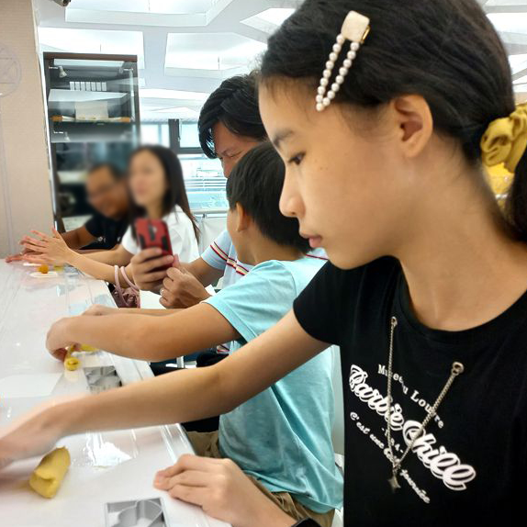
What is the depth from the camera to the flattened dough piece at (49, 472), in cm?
56.9
